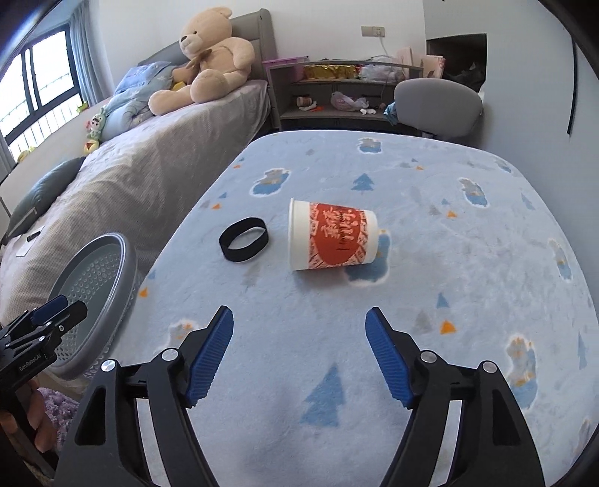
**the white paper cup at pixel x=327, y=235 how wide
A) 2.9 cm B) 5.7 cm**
B

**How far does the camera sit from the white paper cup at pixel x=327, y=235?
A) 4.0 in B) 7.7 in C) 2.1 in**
B

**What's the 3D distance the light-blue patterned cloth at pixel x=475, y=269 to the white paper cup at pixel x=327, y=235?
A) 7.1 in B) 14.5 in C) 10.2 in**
A

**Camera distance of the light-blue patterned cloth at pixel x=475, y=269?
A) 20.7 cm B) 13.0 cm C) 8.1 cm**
A

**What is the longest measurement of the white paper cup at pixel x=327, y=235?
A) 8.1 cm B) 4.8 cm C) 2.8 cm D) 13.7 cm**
A

